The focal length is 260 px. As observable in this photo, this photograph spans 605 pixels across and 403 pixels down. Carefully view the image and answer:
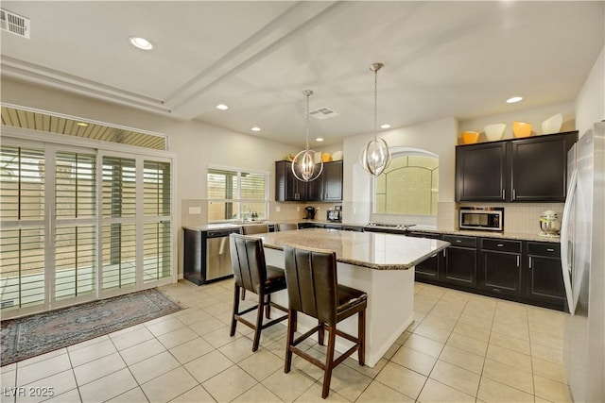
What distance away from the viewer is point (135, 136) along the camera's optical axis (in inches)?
152

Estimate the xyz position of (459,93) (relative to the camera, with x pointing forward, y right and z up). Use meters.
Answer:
(3.31, 2.03, 1.39)

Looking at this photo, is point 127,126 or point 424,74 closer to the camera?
point 424,74

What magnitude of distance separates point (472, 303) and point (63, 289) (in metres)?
5.24

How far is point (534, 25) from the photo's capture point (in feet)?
6.77

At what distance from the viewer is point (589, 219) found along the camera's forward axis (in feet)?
4.84

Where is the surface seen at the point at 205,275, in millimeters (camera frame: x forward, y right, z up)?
(4059, -1529, -1164)

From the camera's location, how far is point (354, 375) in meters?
2.02

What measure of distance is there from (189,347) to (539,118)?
533cm

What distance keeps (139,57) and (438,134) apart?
4317mm

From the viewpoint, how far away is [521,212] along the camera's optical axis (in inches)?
153

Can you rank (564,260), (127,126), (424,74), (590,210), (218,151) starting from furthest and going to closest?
(218,151)
(127,126)
(424,74)
(564,260)
(590,210)

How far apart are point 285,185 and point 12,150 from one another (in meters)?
4.09

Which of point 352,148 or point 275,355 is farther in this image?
point 352,148

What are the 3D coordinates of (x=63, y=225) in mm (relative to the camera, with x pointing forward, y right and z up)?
(3203, -2973, -294)

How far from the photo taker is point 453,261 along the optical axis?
391 cm

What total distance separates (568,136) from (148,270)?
6.10 meters

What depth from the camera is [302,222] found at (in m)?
5.86

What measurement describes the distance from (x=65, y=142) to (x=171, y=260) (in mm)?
2121

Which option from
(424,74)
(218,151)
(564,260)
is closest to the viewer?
(564,260)

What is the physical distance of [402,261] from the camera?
1811mm

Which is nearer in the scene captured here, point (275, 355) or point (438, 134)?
point (275, 355)

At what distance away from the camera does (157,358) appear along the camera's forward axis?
221cm
